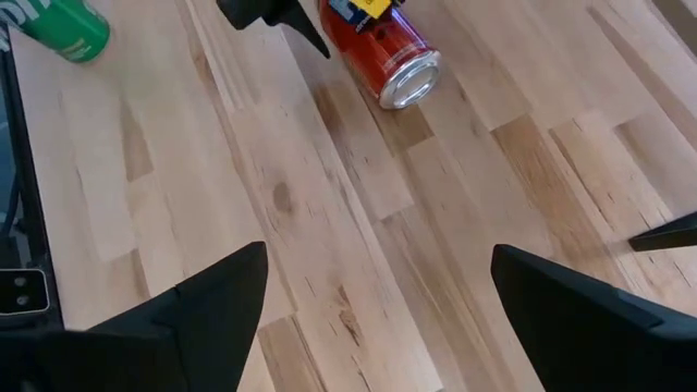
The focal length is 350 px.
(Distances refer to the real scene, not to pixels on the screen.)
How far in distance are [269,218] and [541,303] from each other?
0.279 metres

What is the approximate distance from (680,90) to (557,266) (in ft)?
1.066

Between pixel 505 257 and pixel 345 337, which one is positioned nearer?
pixel 505 257

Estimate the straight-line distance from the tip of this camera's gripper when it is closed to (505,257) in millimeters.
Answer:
33

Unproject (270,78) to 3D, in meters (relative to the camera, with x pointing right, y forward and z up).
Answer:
(-0.088, 0.366, 0.121)

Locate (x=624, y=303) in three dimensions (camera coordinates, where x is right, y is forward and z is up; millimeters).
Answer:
(53, 68, -21)

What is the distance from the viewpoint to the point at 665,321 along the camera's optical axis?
0.061 metres

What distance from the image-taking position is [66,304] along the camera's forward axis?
34.6 cm

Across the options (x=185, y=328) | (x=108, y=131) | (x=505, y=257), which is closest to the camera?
(x=185, y=328)

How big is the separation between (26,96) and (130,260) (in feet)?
0.837

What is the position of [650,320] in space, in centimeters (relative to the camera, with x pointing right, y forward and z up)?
(5.2, 6.2, -2.2)

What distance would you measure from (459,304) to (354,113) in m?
0.196

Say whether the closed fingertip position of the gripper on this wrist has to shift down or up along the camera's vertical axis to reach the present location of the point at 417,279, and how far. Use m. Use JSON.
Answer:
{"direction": "down", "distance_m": 0.052}

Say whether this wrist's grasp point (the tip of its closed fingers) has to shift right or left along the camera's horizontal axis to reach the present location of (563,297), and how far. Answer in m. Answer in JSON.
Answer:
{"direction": "right", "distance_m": 0.035}

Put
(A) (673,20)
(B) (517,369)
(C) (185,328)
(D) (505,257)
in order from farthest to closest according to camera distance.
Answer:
(A) (673,20)
(B) (517,369)
(D) (505,257)
(C) (185,328)

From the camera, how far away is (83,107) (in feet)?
1.302

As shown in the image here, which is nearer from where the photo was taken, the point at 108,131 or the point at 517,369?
the point at 517,369

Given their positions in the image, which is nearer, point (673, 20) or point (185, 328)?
point (185, 328)

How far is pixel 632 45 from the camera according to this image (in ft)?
1.025

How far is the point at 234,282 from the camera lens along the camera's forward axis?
8.0cm

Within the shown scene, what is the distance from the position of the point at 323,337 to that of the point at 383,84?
0.217m

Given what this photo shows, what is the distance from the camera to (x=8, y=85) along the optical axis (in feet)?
1.381

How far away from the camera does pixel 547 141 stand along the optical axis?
0.306 metres

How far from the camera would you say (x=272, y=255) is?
32.4 cm

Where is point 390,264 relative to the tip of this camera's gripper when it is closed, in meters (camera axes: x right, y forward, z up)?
(0.020, 0.196, -0.040)

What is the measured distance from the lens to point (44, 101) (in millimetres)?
407

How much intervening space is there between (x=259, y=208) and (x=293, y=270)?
68 millimetres
